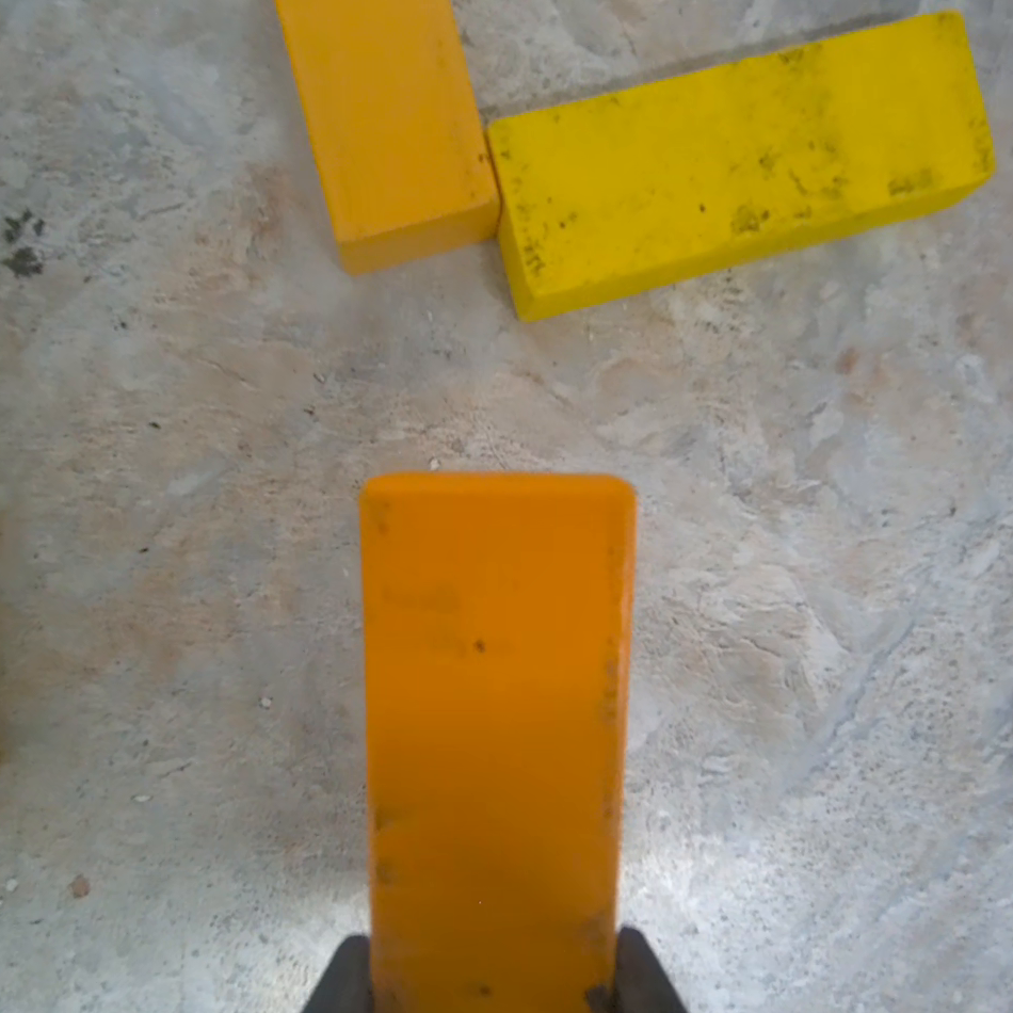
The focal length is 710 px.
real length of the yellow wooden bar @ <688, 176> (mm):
88
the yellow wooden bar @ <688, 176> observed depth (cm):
12
